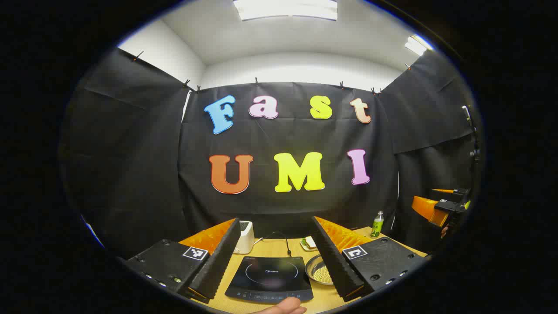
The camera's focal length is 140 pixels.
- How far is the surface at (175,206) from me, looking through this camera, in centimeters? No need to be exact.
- 71 centimeters
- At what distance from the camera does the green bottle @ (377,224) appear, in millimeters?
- 538 millimeters
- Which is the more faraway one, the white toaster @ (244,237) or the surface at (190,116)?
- the surface at (190,116)
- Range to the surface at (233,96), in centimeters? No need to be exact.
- 106 centimeters
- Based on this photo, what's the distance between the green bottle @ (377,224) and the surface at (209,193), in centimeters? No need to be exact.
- 108 centimeters
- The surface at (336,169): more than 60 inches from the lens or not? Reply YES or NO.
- NO
